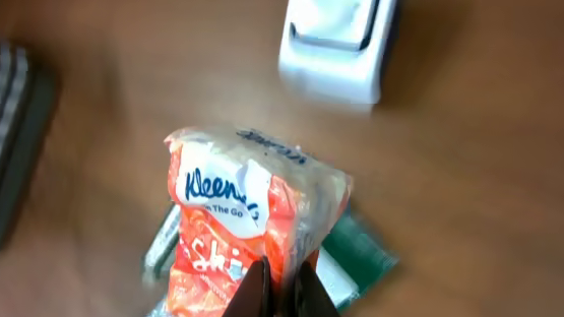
[request] Could you tell me how far apart pixel 79,2 and pixel 348,42 really are? Use a full sentence.
[reply] As the crow flies, pixel 79,2 to pixel 348,42 is 51.0 centimeters.
[request] Given 60 centimeters, is pixel 467,302 nearer the camera than that?
[reply] Yep
[request] I want to know how far pixel 48,10 is from the camera. Use a full sentence.
[reply] The distance from the camera to pixel 48,10 is 57.9 centimeters.
[request] i need the depth for pixel 537,147
Use a full sentence.
[reply] The range from the camera to pixel 537,147 is 25.2 centimeters.
[request] Please tell me the depth of pixel 548,90 as seen from the camera. Use a full sentence.
[reply] From the viewpoint of this photo, pixel 548,90 is 25.5 centimeters away.
[request] farther from camera: pixel 79,2 than pixel 327,65?
[reply] Yep
